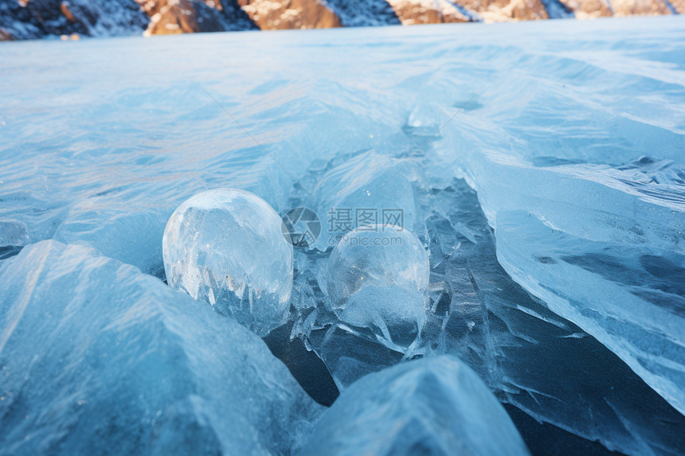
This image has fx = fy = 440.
Operator: Can you tell how far the dome-shaped ice bubble located at column 231, row 257 is from the camera?
Robot: 77.4cm
Operator: Tell me the distance from the viewpoint to the spot at pixel column 547, row 222.
Robot: 101.3cm
Operator: How far are the spot at pixel column 123, row 364 and the dome-shaped ice bubble located at column 231, row 257 from each other?
Robot: 26.3cm
Operator: Any idea how far the spot at pixel column 547, row 222 is from the spot at pixel column 295, row 355?
Robot: 65.4cm
Operator: Which one is closer up, the spot at pixel column 529, row 286 or the spot at pixel column 123, row 364?
Robot: The spot at pixel column 123, row 364
Operator: In this picture, how far from the camera is the spot at pixel column 295, row 355?
Robot: 77.9cm
